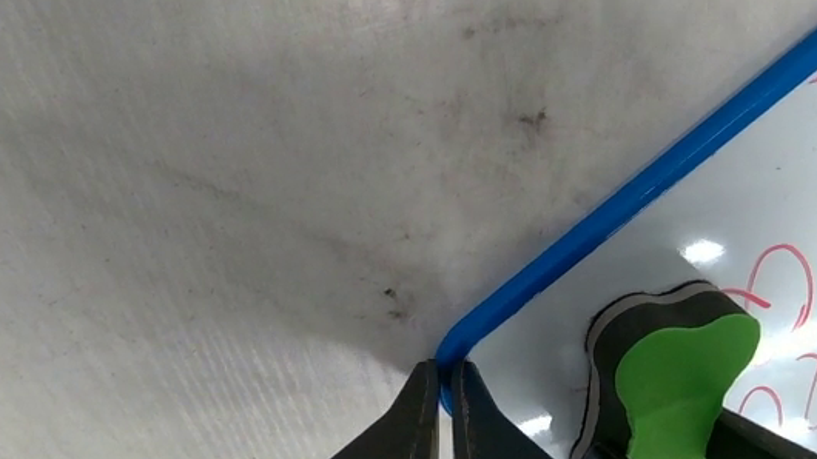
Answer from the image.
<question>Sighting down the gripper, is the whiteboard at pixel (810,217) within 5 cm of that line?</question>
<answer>no</answer>
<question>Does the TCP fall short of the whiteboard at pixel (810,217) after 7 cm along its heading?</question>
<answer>no</answer>
